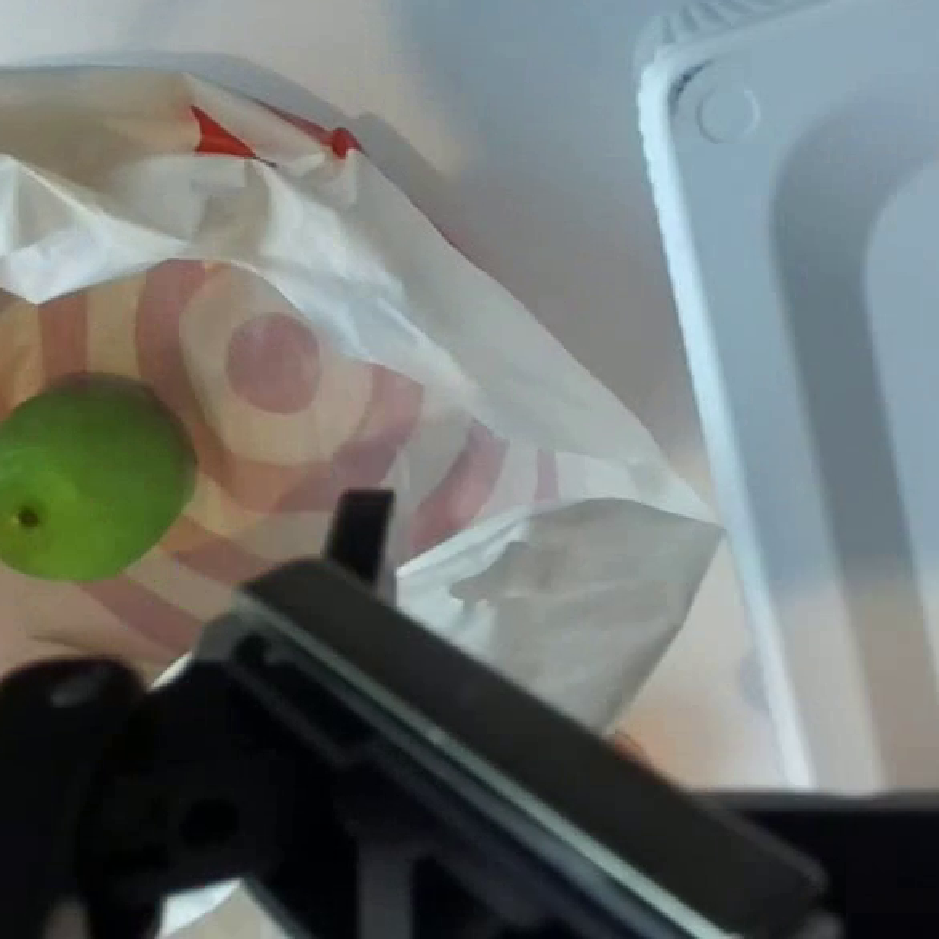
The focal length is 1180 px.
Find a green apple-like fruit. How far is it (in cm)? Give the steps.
Pixel: (84, 463)
Edges: (1, 559), (157, 402)
Apparent size = sqrt((157 - 1)**2 + (559 - 402)**2) = 221 px
Actual size ~ 8.7 cm
Depth = focal length * actual size / apparent size = 1180 * 8.7 / 221 = 46.5 cm
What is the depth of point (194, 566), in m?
0.53
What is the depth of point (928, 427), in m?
0.29
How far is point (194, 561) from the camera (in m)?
0.53
